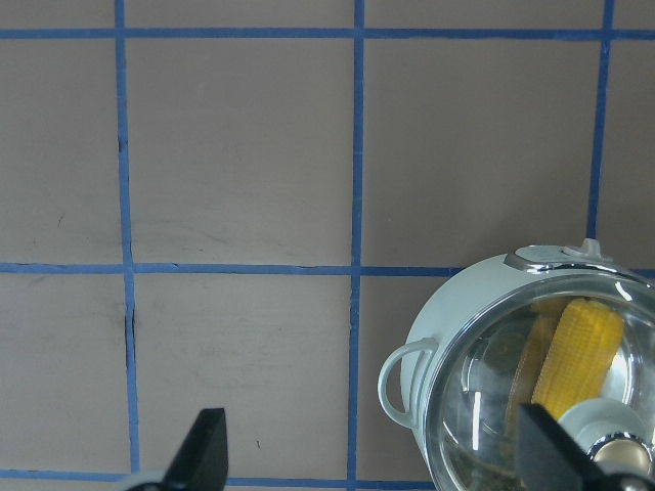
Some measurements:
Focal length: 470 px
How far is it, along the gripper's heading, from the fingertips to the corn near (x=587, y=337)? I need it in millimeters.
Around 238 millimeters to go.

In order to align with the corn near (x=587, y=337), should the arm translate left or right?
Right, no doubt.

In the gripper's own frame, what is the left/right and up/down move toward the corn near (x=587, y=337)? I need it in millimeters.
You'd move 207 millimeters to the right and 45 millimeters down.

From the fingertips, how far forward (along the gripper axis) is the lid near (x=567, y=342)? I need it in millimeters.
About 247 millimeters.

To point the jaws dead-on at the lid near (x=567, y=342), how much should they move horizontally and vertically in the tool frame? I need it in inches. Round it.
Aligning the claw with the lid near (x=567, y=342) in the end effector's frame takes 8 inches to the right and 2 inches down.

